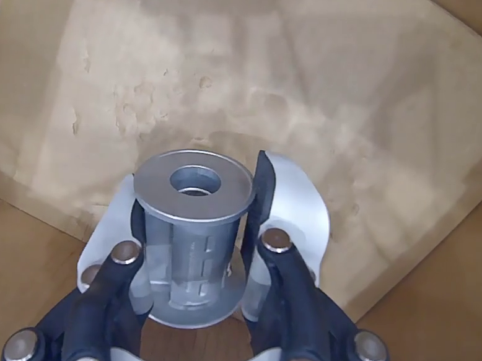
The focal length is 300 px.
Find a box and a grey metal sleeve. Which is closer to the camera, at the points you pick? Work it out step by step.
Box: pixel (255, 20), depth ≈ 14.5 cm
Grey metal sleeve: pixel (190, 233), depth ≈ 10.1 cm
Compare the depths: 10.1 < 14.5
Answer: grey metal sleeve
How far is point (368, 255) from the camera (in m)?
0.177
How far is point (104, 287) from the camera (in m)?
0.076
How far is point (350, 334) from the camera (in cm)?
7.1
